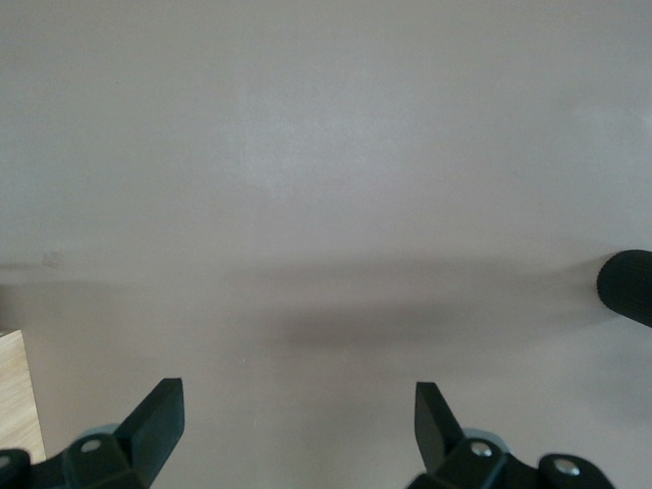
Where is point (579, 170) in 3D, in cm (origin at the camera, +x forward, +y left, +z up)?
(54.0, -34.6, 10.4)

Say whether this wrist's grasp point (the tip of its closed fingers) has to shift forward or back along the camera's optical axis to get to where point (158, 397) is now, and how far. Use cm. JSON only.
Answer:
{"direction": "back", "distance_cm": 2.9}

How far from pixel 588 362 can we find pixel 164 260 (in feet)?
2.079

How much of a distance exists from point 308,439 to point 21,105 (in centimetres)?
61.8

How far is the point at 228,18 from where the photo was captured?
512mm

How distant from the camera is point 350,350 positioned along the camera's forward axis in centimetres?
57.3

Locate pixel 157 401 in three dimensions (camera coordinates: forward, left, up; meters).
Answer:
(0.132, 0.058, -0.053)

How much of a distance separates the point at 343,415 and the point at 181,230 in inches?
14.08

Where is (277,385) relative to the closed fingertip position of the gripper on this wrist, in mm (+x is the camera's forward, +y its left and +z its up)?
(415, 64, -146)

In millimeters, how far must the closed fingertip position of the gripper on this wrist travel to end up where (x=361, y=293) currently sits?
402

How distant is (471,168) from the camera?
539mm

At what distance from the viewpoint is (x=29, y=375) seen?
22.65 inches

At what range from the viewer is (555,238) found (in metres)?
0.552

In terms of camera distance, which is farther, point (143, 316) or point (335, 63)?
point (143, 316)

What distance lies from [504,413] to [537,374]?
0.249 feet

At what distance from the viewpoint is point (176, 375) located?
57.7cm

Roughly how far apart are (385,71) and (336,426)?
51.0 cm

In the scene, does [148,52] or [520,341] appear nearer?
[148,52]

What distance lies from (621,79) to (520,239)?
250 mm

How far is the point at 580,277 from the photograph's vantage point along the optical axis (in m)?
0.560

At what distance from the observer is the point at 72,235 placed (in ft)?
1.802

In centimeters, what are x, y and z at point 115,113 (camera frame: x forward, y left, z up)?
(52.8, 28.7, 17.9)

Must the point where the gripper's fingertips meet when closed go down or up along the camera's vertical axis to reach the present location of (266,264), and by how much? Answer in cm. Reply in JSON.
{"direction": "up", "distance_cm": 3.4}

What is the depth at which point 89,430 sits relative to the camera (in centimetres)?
58.8
